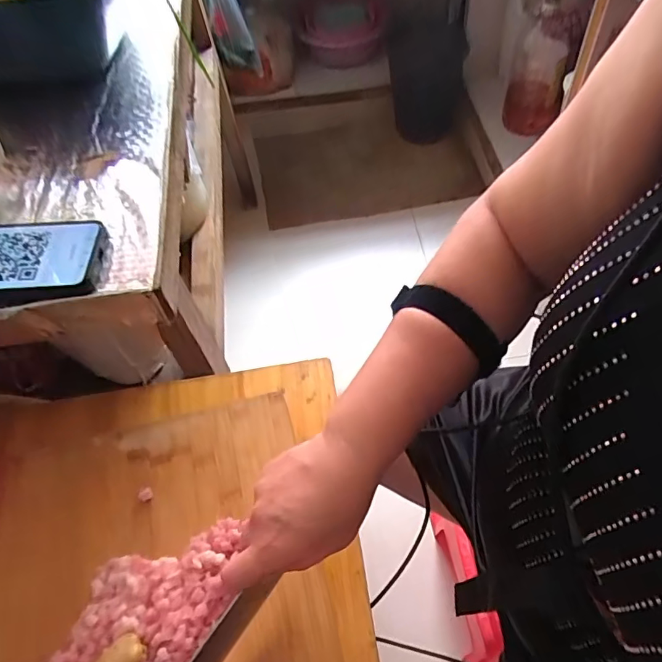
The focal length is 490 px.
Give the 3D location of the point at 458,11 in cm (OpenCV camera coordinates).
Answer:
(47.1, -111.3, 186.8)

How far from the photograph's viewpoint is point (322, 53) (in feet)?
6.741

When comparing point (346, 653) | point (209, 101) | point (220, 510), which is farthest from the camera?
point (209, 101)

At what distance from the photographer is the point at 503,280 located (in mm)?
352

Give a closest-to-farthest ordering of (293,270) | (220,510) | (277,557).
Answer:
1. (277,557)
2. (220,510)
3. (293,270)

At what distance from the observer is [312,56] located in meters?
2.048

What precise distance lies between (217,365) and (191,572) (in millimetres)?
393

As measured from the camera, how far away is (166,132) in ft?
1.819

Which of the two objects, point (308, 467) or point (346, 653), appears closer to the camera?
point (308, 467)

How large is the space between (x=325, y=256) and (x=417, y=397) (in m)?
1.226

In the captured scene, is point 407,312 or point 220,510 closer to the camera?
point 407,312

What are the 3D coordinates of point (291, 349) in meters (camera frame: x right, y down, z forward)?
(-0.119, 0.075, 1.588)

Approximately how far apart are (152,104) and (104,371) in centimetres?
37.0

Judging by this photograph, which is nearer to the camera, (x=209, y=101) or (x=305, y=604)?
(x=305, y=604)

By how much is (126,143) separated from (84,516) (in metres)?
0.379

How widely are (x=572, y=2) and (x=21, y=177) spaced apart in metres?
1.585

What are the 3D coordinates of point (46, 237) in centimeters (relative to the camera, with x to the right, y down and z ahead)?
(-23.6, -7.3, 45.2)

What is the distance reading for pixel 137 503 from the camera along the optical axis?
19.61 inches

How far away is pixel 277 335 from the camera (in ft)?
5.070

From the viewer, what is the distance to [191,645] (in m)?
0.380

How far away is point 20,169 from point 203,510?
1.254 feet

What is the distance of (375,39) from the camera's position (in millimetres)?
2004

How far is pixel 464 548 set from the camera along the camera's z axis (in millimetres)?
818
